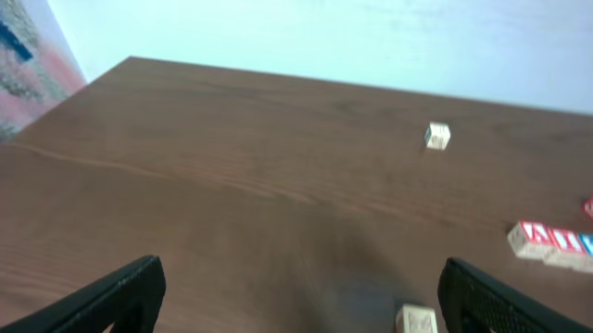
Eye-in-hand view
<question>My fingers vs the cube near column 414, row 318: how far apart, left to right? Measure in inches. Leave out the unit. Positive means right.</question>
<answer>4.2</answer>
<question>gripper pushed 2 in where it points... still short of the cube near column 414, row 318?</question>
<answer>Yes.</answer>
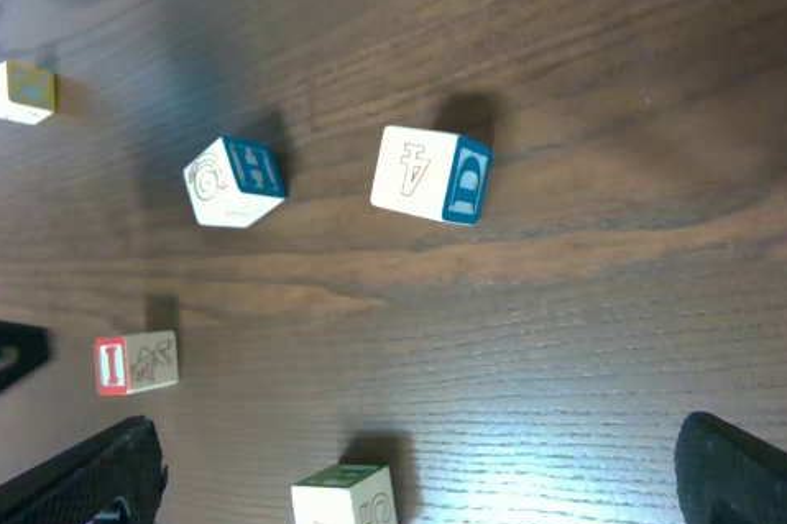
<question>My fingers vs the yellow-faced cube near column 18, row 84: how far apart, left to right? Measure in inches. Leave out the unit. Use signs: + is right.</question>
<answer>-10.5</answer>
<question>gripper pushed 7 in where it points... still short of the yellow-faced cube near column 18, row 84?</question>
<answer>Yes.</answer>
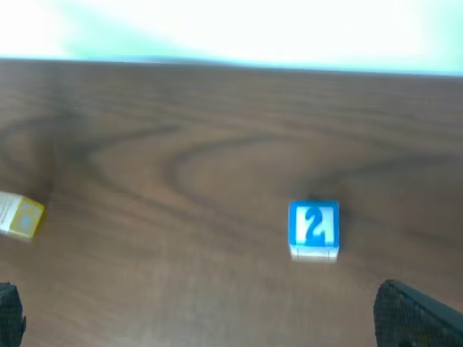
<question>My fingers vs the yellow-faced cube: how far apart, left to right? Measure in inches. Leave out the unit. Positive means right.</question>
<answer>-5.9</answer>
<question>gripper pushed 17 in where it points... still short of the yellow-faced cube?</question>
<answer>No.</answer>
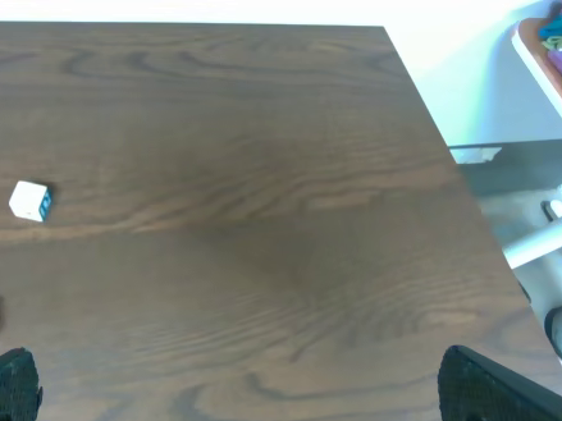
<question>My fingers vs the cube near column 28, row 202: how far apart, left to right? Measure in inches. Leave out the unit. Use signs: + is right.</question>
<answer>-8.6</answer>
<question>gripper pushed 9 in where it points... still short of the cube near column 28, row 202?</question>
<answer>Yes.</answer>
